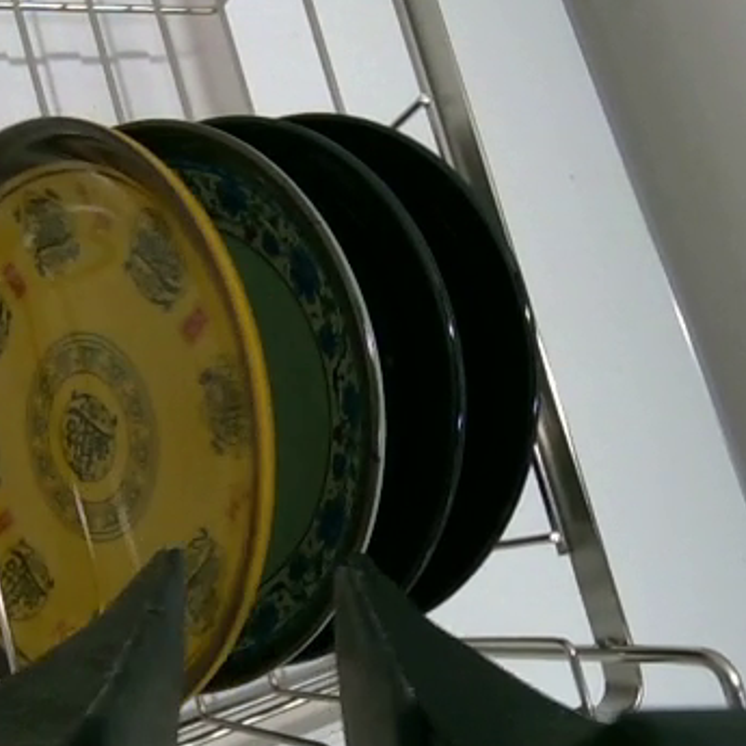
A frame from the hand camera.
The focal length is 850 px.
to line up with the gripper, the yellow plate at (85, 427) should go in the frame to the right.
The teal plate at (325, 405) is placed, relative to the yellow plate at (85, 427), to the right in this shot.
